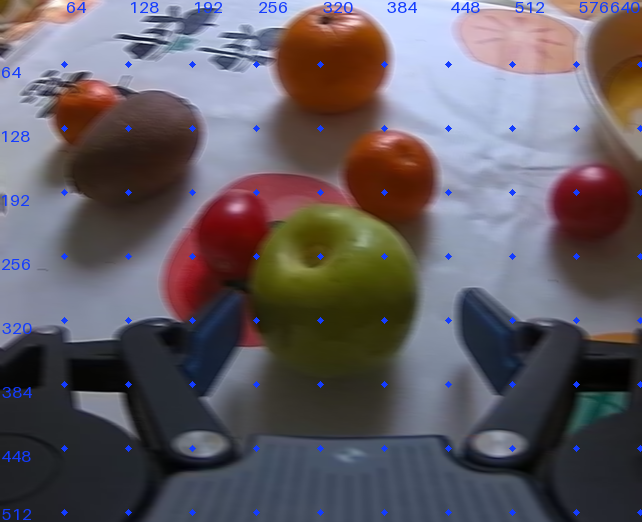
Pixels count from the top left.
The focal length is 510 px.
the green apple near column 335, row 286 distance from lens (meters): 0.122
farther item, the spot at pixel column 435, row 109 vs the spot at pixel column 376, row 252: spot at pixel column 435, row 109
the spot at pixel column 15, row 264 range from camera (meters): 0.211
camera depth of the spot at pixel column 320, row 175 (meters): 0.224
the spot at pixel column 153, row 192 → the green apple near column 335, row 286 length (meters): 0.133
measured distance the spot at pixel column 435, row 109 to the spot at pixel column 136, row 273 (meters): 0.162
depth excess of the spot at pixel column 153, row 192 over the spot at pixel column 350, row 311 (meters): 0.100
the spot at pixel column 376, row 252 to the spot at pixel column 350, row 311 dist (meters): 0.016
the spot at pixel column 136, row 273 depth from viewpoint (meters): 0.203
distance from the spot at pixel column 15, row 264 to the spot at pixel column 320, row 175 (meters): 0.152
